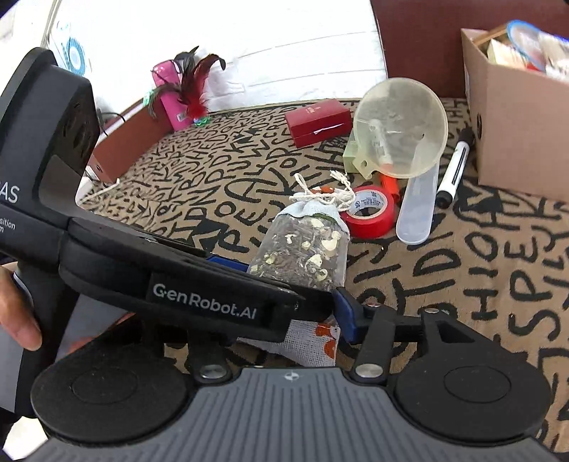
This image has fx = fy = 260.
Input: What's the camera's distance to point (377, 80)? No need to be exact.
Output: About 418 mm.
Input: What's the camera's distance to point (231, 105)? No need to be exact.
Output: About 599 mm.
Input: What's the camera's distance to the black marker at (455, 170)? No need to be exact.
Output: About 207 mm.
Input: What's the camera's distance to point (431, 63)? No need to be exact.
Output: About 331 mm.
